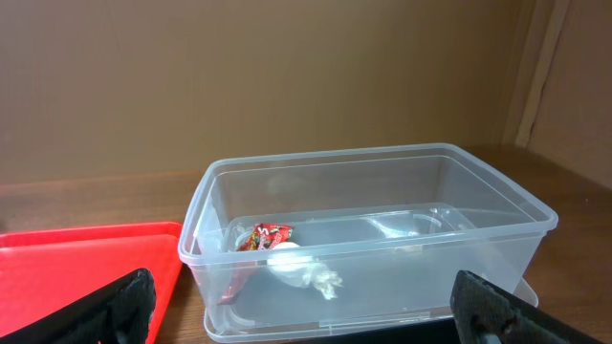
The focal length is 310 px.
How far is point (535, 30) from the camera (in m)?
0.573
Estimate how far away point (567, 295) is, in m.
0.309
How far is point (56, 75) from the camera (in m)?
0.512
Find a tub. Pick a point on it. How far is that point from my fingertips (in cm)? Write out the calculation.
Where the fingertips would meet: pixel (302, 284), depth ≈ 9.5 cm
Tub: pixel (382, 163), depth ≈ 39.8 cm
Ahead = object depth − fingertip depth = 39.8 − 9.5 = 30.3 cm
Right of the fingertips ≈ 10.1 cm
Down from the fingertips ≈ -4.4 cm
Straight-line distance = √(ahead² + right² + down²) = √(30.3² + 10.1² + (-4.4)²) = 32.2 cm
